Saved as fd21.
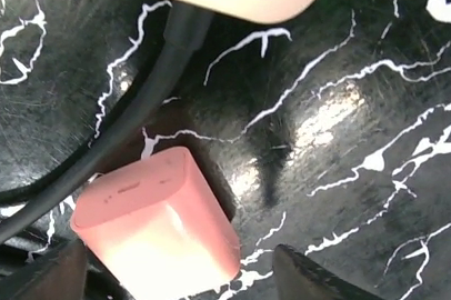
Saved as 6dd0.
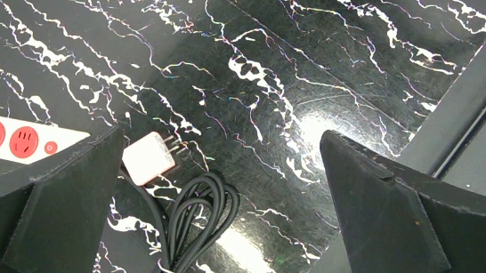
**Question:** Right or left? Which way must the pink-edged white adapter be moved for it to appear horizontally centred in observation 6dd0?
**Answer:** Right

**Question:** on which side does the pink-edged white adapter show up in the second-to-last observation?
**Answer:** Left

